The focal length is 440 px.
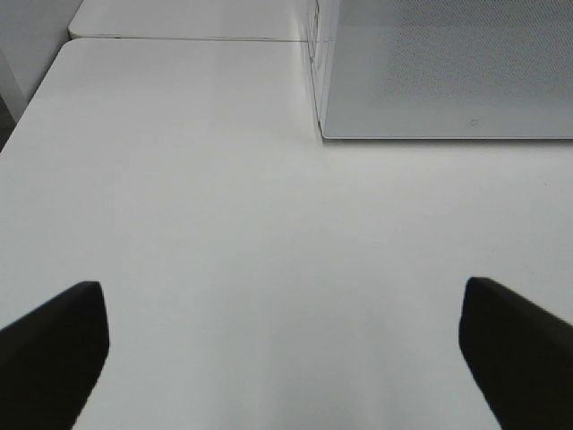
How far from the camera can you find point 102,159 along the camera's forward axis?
499mm

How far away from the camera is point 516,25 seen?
0.422 metres

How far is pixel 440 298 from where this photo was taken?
0.388m

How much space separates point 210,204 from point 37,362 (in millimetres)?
369

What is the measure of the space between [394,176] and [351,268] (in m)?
0.132

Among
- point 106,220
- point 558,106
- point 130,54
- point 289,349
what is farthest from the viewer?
point 130,54

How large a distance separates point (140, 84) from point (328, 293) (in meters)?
0.397

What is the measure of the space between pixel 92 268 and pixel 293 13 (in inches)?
21.59

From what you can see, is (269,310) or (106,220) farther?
(106,220)

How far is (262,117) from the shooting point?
0.560 m

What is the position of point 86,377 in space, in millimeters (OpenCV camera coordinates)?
(-48, 44, 109)

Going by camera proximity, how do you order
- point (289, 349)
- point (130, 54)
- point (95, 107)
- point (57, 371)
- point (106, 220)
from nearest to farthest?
point (57, 371) < point (289, 349) < point (106, 220) < point (95, 107) < point (130, 54)

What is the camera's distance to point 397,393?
33.0cm

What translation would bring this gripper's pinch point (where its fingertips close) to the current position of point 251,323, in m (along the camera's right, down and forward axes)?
(-0.028, 0.074, 0.245)

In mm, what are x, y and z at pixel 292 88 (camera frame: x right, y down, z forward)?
(11, -147, 606)

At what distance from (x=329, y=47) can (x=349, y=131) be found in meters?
0.101

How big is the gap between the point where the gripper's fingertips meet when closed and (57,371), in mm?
55

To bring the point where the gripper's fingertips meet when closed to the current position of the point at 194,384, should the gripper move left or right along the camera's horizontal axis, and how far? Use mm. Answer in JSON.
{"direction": "left", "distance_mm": 67}

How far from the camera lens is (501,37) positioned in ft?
1.409

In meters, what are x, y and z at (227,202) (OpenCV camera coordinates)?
(-0.059, 0.008, 0.459)

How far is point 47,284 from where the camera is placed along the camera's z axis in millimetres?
385

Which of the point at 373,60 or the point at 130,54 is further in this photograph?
the point at 130,54

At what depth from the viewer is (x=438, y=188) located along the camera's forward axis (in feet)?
1.564

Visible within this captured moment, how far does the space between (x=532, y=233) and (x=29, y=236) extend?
484 millimetres

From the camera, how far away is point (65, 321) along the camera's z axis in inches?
3.88

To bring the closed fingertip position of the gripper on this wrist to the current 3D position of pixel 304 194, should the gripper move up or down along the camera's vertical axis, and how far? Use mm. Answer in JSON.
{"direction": "up", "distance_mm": 32}

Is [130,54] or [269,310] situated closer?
[269,310]
